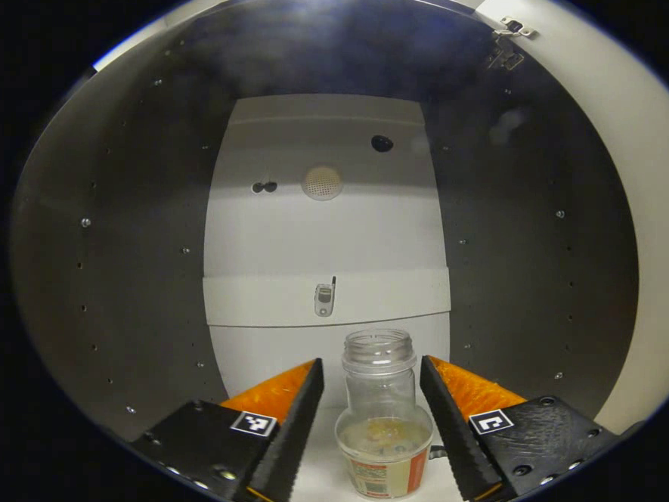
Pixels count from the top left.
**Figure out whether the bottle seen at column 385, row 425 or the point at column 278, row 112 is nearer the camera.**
bottle seen at column 385, row 425

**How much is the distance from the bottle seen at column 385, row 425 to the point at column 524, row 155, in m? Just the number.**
0.261

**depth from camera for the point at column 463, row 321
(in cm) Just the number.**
27.7

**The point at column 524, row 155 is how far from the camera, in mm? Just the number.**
151

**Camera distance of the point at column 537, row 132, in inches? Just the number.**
5.0

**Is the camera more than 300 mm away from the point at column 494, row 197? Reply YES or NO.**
NO

